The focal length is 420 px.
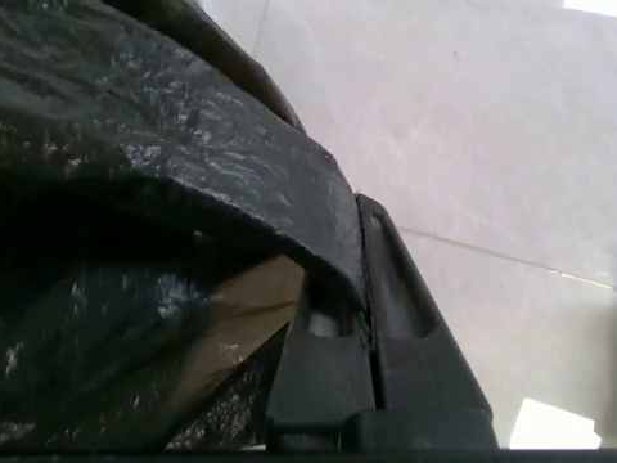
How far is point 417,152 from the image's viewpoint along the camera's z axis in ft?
1.10

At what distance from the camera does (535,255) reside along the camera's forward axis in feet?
1.03

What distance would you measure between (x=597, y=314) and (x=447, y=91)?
20.6 cm

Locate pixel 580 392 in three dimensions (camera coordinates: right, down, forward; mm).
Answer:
(209, 124, 309)

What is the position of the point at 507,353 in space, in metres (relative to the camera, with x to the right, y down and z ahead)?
(0.155, 0.094, 0.316)

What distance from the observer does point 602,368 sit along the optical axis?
30.6 centimetres

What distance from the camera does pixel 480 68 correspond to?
32.2 cm

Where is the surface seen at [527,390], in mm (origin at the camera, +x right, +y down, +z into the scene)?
(171, 123, 315)

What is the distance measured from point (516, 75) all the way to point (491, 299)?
0.18m

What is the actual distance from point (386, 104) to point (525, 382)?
9.69 inches

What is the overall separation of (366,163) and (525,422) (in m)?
0.24

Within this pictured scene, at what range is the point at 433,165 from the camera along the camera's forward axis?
0.33m

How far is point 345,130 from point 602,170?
0.658 ft

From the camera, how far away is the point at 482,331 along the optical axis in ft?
1.05

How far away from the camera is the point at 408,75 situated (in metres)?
0.34

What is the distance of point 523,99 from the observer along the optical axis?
0.32 metres

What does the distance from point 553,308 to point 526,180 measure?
10.0cm

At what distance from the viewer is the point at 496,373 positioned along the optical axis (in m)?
0.32
